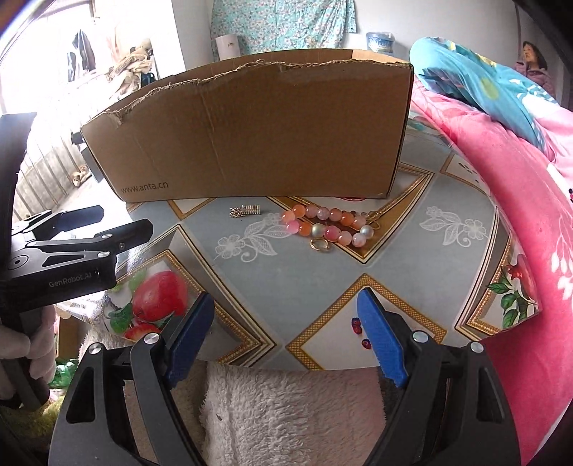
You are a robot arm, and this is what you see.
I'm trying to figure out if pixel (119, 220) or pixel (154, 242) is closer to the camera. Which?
pixel (154, 242)
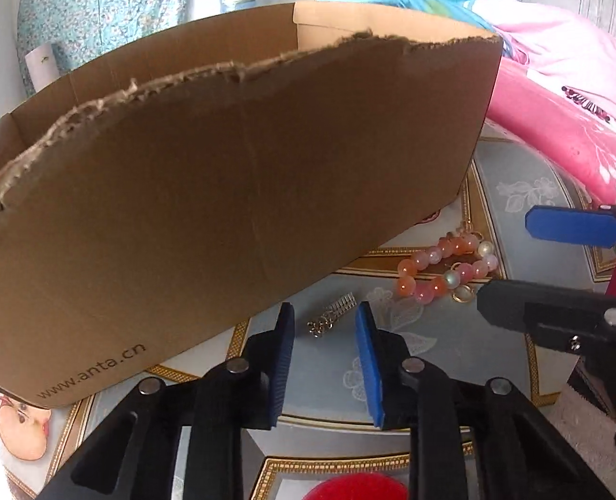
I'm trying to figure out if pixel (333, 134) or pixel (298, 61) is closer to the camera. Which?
pixel (298, 61)
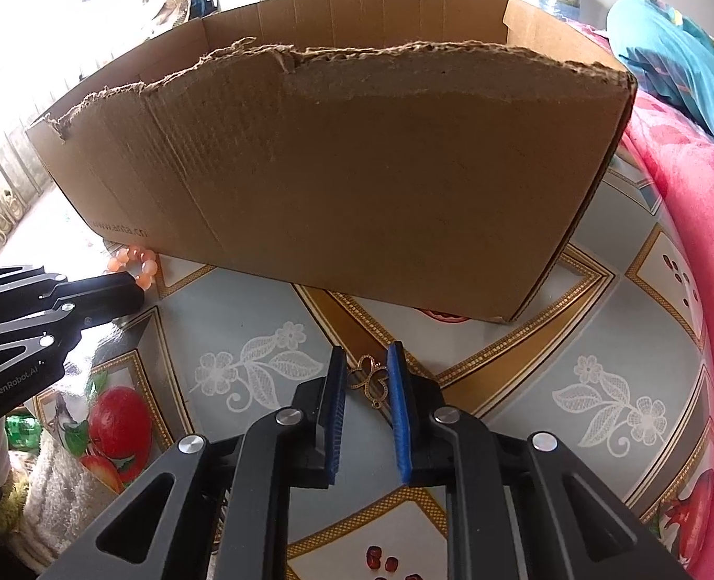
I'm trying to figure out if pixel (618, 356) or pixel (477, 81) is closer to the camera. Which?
pixel (477, 81)
